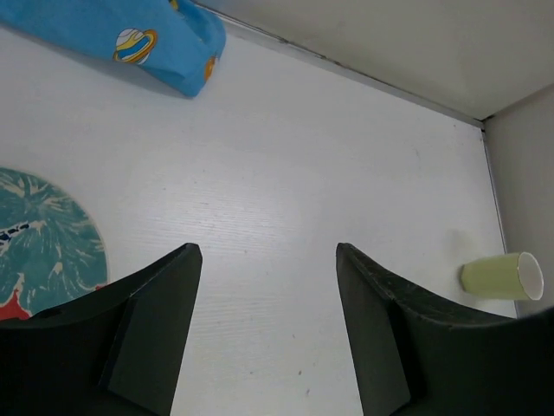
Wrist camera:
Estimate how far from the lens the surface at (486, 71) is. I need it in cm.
69.4 centimeters, roughly.
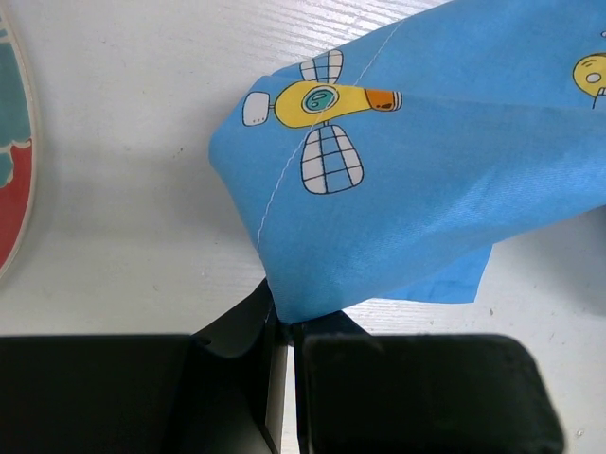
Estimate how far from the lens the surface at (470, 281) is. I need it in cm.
20.8 centimeters, roughly.
